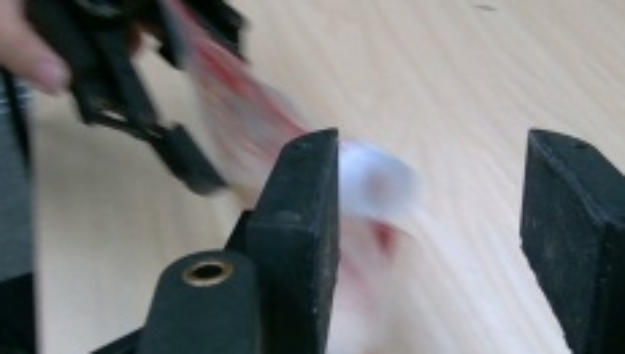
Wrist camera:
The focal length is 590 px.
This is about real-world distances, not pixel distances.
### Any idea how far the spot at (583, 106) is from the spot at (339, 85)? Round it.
Approx. 19 cm.

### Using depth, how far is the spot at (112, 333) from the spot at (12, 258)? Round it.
Approx. 89 cm.

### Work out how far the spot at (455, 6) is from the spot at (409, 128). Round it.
Approx. 16 cm.

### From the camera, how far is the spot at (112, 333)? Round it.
Approx. 34 cm.

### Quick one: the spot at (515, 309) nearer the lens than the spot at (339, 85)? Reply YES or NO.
YES.

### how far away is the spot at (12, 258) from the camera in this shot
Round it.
Approx. 113 cm.

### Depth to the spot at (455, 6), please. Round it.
Approx. 50 cm.

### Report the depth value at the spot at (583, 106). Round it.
Approx. 42 cm.

